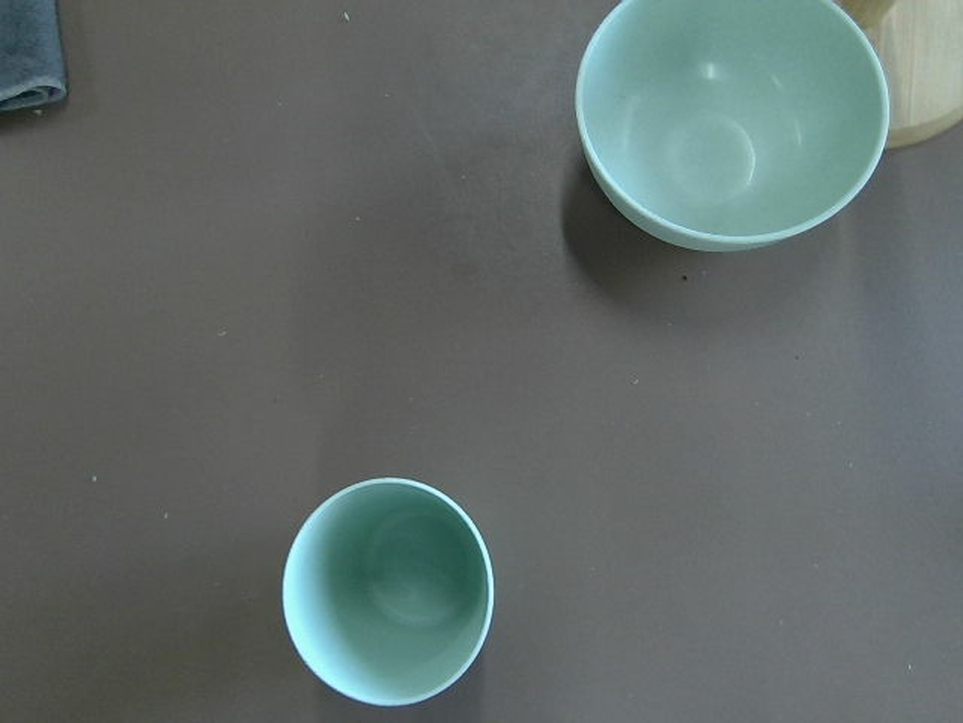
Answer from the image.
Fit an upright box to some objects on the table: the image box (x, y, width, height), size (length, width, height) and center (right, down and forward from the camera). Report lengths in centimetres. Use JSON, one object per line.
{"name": "light green cup", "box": [283, 477, 211, 229], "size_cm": [7.7, 7.0, 7.7], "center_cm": [-3.4, 9.1, 29.0]}

